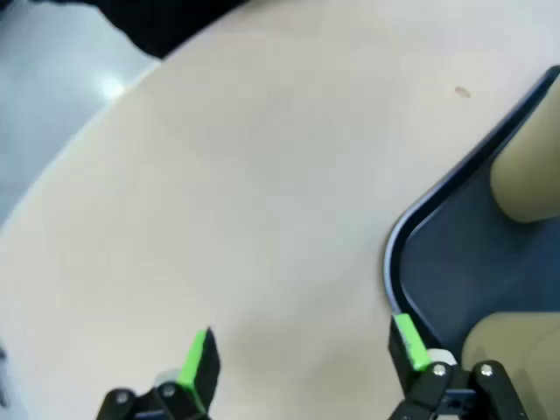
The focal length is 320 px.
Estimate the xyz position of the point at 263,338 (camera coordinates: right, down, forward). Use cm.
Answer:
(-1.2, 9.7, 23.9)

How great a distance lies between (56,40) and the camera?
5.497 ft

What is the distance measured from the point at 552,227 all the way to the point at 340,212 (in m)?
0.19

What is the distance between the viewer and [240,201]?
263mm

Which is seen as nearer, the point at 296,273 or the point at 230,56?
the point at 296,273

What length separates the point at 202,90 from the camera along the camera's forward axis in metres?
0.29

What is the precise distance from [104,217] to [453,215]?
12.54 inches

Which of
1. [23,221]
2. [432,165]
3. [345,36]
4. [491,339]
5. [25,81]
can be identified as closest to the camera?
[491,339]

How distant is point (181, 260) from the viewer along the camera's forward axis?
264mm

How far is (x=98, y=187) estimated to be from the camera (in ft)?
0.98

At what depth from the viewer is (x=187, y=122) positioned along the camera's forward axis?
28.9 centimetres

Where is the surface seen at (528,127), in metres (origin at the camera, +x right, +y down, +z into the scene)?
(0.167, -0.059, 0.161)

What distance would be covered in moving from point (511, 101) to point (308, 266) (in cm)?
24.5

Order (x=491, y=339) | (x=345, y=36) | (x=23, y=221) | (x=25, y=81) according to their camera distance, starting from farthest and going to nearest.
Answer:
(x=25, y=81)
(x=23, y=221)
(x=345, y=36)
(x=491, y=339)

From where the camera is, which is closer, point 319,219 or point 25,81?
point 319,219

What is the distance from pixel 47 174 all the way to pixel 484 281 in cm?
47.4

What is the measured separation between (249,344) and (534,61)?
1.305 feet

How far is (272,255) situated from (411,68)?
20.9 cm

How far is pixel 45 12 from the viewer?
1.78 metres

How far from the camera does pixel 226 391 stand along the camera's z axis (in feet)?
0.78

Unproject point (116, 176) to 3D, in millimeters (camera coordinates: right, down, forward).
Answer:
(-165, -39, 295)

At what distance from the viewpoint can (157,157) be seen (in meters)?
0.29
